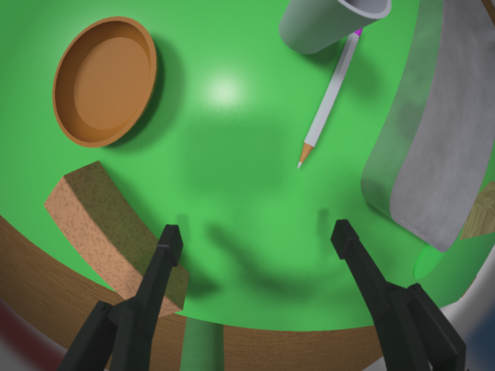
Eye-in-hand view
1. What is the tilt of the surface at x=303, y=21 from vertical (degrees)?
2 deg.
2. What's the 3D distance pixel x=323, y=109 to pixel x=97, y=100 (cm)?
15.6 centimetres.
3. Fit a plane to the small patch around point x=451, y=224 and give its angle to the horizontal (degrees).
90 deg.
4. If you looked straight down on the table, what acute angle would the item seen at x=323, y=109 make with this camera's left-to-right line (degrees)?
67 deg.
